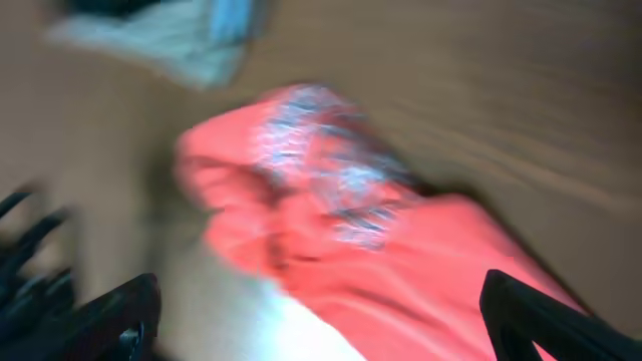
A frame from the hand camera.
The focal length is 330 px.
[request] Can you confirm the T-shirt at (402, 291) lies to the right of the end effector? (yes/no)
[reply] yes
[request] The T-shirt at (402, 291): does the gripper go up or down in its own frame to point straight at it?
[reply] down
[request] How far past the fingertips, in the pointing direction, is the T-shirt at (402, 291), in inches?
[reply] 8.1
